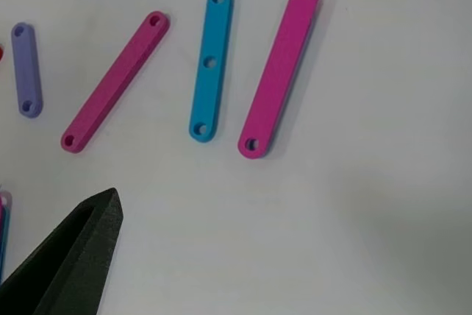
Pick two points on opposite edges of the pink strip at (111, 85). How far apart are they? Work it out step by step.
True size ≈ 12.8 cm
Edges: (66, 150), (163, 14)
Size in pixels = √((163 − 66)² + (150 − 14)²) = 167 px
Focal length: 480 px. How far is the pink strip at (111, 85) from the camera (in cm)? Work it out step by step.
Depth = focal length × true size / size in pixels = 480 × 12.8 / 167 = 36.8 cm
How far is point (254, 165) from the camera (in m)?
0.328
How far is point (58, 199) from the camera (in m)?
0.369
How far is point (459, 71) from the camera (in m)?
0.300
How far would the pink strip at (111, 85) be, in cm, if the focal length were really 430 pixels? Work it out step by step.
Depth = focal length × true size / size in pixels = 430 × 12.8 / 167 = 33.0 cm
